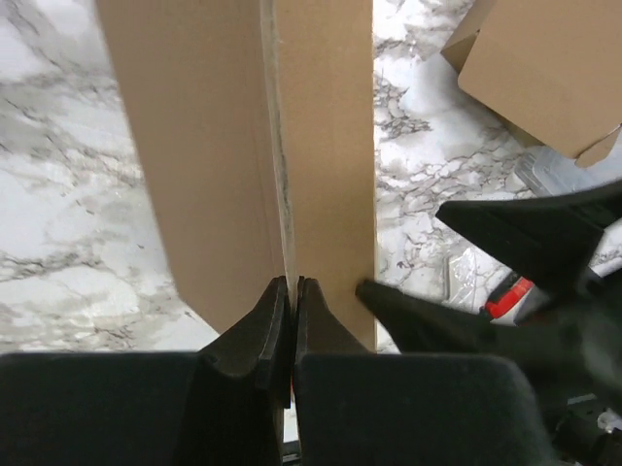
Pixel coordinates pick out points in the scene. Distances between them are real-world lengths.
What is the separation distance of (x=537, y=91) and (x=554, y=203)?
23.6 cm

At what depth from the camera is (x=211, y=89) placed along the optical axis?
0.571 feet

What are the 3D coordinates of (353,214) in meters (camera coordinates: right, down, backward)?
(0.020, -0.012, -0.196)

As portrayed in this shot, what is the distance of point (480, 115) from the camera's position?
1.613 ft

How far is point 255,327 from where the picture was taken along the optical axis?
9.2cm

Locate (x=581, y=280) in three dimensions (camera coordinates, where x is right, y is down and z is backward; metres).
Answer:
(0.141, 0.022, -0.199)

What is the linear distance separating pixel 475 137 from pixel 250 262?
409mm

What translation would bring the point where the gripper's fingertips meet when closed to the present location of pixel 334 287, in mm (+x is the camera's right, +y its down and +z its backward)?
(18, 9, -61)

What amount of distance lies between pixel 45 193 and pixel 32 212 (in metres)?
0.020

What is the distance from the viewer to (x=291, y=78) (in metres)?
0.151

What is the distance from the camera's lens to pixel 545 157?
491 mm

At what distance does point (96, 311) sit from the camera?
14.32 inches

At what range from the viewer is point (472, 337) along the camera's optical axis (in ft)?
0.530

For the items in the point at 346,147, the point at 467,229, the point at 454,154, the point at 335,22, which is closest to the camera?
the point at 335,22

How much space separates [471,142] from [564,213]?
31.0 centimetres

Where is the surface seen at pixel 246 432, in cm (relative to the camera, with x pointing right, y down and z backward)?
(-1.0, 2.9, -5.6)

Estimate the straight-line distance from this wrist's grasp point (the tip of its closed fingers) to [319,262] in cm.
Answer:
4.9

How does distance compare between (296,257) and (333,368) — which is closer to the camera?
(333,368)

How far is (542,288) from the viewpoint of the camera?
232mm

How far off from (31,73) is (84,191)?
107 millimetres

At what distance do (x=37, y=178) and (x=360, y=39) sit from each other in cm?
32.0

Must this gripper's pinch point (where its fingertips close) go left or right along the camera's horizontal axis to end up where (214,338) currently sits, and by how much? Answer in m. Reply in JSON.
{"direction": "left", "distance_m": 0.100}

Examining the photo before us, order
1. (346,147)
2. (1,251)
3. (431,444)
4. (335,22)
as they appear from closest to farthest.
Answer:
(431,444) < (335,22) < (346,147) < (1,251)

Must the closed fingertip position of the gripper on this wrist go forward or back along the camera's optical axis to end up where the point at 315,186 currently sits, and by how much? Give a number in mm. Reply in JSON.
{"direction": "forward", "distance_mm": 29}

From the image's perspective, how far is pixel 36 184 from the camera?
0.335 metres

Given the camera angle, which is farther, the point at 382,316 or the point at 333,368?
the point at 382,316

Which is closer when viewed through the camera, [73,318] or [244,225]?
[244,225]
